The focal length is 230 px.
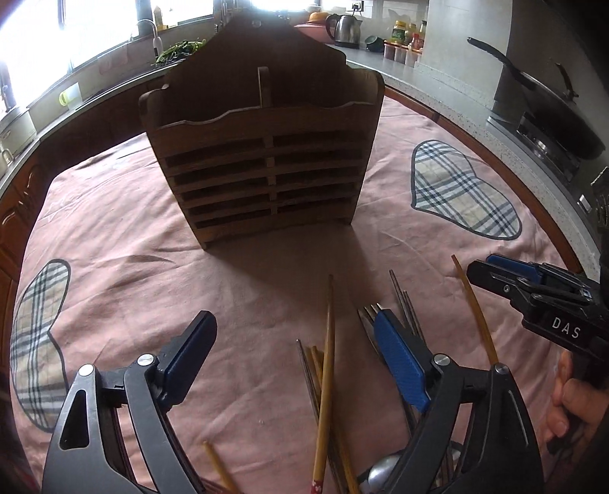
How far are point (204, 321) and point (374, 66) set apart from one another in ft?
2.613

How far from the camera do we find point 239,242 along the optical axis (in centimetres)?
20.1

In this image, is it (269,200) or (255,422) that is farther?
(269,200)

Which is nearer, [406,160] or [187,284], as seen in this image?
[187,284]

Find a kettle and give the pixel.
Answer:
[344,28]

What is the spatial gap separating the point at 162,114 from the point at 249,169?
0.070m

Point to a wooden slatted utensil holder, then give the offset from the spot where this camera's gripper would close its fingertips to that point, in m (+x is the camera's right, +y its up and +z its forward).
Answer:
(263, 151), offset (-0.018, 0.096, 0.007)

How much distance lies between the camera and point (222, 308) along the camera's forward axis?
165 millimetres

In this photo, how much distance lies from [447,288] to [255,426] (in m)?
0.186

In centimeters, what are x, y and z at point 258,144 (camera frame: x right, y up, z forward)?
(-2.1, 6.5, 13.4)

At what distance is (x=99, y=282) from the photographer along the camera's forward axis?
16.9 cm

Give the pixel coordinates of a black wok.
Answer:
(551, 113)

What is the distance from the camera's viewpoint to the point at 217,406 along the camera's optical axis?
123 mm

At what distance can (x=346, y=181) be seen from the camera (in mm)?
173

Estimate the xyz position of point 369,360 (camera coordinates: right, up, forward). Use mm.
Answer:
(52, -76, 142)

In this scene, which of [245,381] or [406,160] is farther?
[406,160]

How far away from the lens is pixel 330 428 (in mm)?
114

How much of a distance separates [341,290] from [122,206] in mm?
266

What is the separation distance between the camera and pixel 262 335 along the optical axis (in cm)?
15.5

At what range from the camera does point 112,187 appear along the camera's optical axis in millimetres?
255
